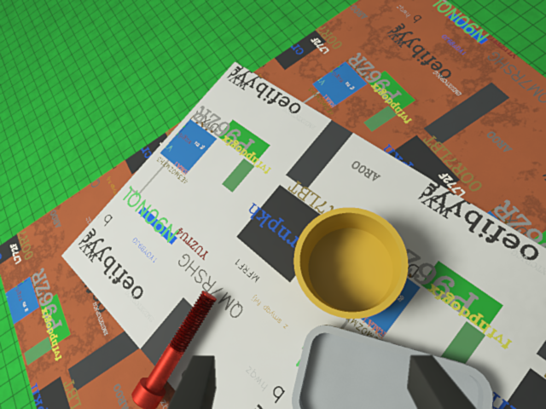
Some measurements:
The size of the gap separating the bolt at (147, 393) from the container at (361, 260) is 7.9 centimeters.
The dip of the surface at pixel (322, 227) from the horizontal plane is 89 degrees.
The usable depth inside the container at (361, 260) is 4.5 centimeters.
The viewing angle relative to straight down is 22 degrees.
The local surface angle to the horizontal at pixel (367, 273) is 0 degrees.
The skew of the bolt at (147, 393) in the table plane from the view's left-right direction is 58 degrees.
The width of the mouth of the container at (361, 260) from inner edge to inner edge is 7.4 centimeters.
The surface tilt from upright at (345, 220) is 1 degree.
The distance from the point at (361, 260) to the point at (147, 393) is 20.9 centimeters.
